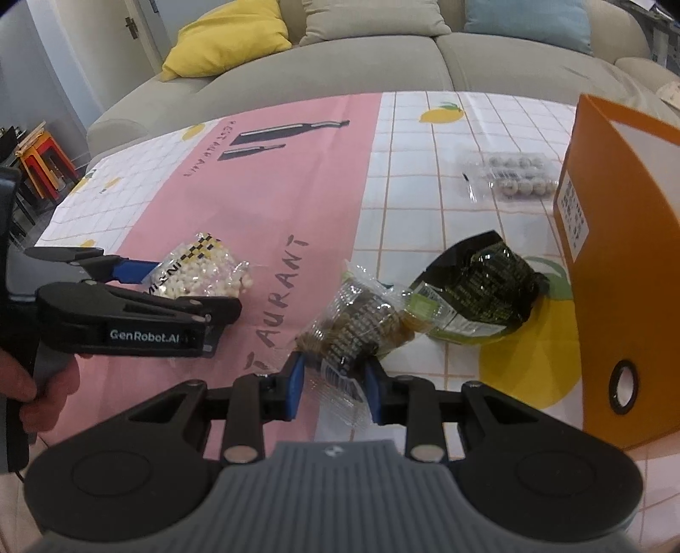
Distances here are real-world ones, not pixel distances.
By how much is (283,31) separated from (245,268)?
38.64 inches

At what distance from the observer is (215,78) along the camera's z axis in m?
0.77

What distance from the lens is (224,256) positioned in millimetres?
211

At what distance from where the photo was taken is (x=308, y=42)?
725 millimetres

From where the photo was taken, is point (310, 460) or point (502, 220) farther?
point (502, 220)

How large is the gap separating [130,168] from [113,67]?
2330 mm

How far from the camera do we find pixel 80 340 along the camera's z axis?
0.10 m

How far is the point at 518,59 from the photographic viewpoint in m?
0.48

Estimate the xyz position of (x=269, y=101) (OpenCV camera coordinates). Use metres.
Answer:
(-0.124, -0.346, 0.512)

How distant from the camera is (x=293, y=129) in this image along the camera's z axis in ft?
1.31

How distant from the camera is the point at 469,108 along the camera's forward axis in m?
0.36

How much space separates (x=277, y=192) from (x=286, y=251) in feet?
0.29

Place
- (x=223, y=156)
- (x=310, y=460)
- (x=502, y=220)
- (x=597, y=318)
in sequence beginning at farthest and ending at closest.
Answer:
(x=223, y=156), (x=502, y=220), (x=597, y=318), (x=310, y=460)

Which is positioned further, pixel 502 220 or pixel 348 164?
pixel 348 164

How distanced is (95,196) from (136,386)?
46.6cm

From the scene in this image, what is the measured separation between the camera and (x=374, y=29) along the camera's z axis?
67.4 centimetres

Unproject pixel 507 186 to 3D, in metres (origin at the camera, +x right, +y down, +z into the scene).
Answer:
(0.149, -0.088, 0.240)

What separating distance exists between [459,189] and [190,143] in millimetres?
443

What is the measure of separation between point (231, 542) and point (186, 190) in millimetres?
405

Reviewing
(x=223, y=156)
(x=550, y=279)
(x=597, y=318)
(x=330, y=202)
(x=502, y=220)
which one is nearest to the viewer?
(x=597, y=318)

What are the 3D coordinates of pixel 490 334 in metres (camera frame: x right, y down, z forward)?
(0.081, 0.025, 0.153)

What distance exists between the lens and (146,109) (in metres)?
0.68

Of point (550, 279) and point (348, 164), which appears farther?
point (348, 164)
